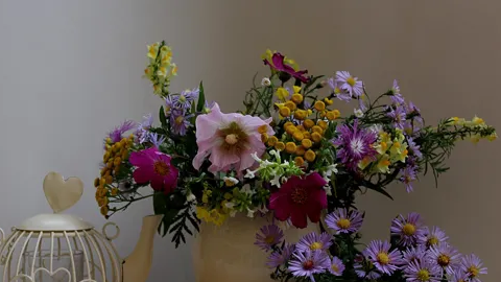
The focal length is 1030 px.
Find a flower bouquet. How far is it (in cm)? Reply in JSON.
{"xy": [295, 183], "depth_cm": 111.9}
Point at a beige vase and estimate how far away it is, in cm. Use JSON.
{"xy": [238, 271], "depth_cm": 118.9}
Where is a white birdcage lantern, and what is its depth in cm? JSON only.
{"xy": [50, 264], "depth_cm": 117.3}
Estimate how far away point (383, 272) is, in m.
1.122
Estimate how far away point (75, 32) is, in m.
1.416
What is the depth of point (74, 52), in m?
1.417
